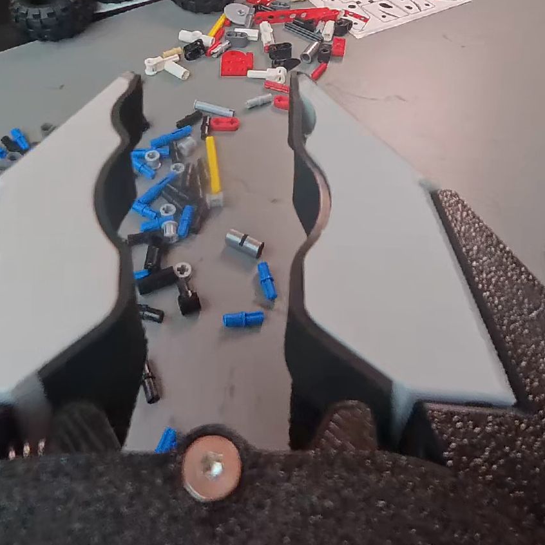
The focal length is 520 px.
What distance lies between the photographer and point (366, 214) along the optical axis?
0.091 meters

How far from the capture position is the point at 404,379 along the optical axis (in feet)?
0.235

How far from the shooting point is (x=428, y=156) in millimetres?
272

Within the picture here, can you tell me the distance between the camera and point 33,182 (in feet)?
0.296

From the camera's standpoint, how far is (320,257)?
8.4cm

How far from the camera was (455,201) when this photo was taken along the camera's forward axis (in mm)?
95

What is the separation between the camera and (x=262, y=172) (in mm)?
261

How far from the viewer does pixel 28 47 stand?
309mm
